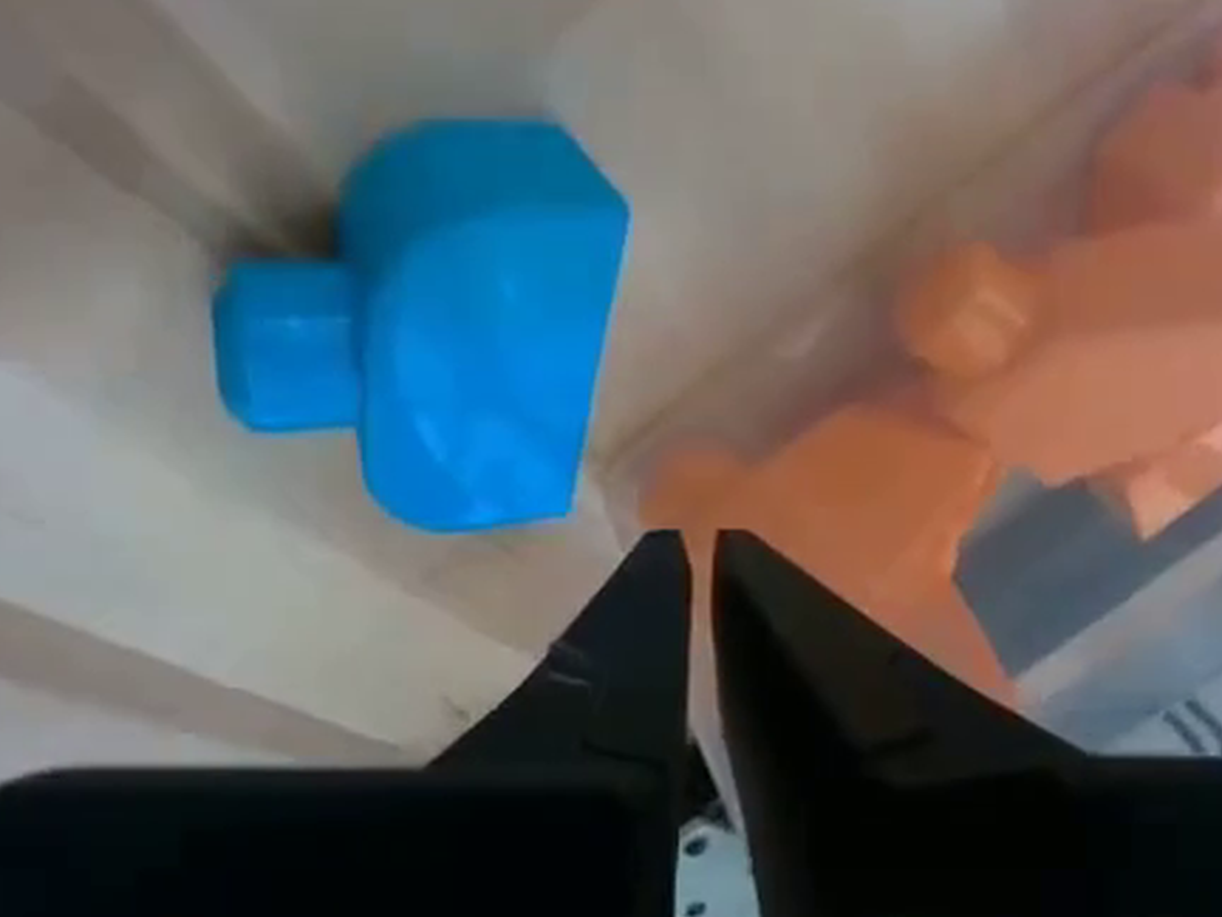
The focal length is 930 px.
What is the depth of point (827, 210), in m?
0.201
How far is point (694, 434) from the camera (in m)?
0.223
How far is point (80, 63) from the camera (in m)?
0.130
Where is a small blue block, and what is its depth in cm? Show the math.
Position in the image: (448, 315)
Edge pixels: (225, 273), (605, 351)
Size in the image = sqrt((605 - 225)**2 + (351 - 273)**2) = 388 px
Physical size ~ 6.2 cm
Depth = focal length * physical size / size in the image = 930 * 6.2 / 388 = 14.9 cm
